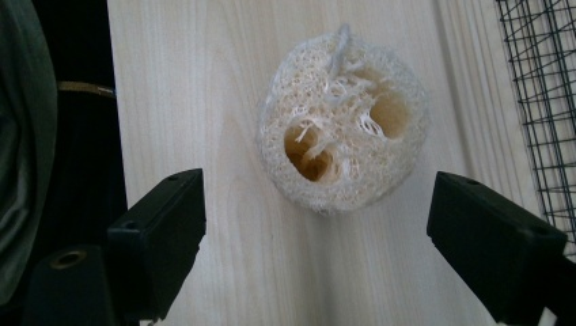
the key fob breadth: not in frame
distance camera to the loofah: 10.2 cm
